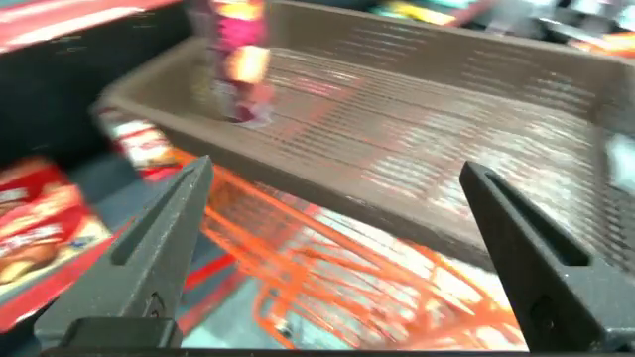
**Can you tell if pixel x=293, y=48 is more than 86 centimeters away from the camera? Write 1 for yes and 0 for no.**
0

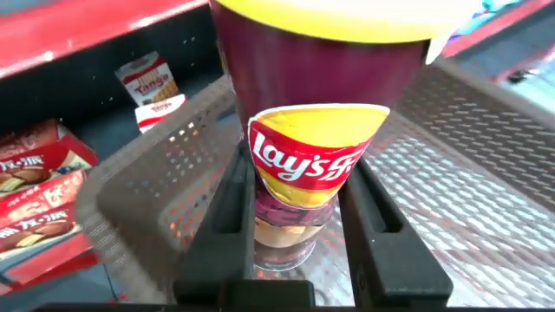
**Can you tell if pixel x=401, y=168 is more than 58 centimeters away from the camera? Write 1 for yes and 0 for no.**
0

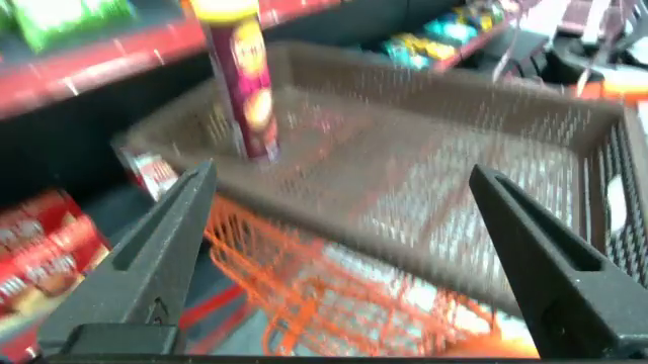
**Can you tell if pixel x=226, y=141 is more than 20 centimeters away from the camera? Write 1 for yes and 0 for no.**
1

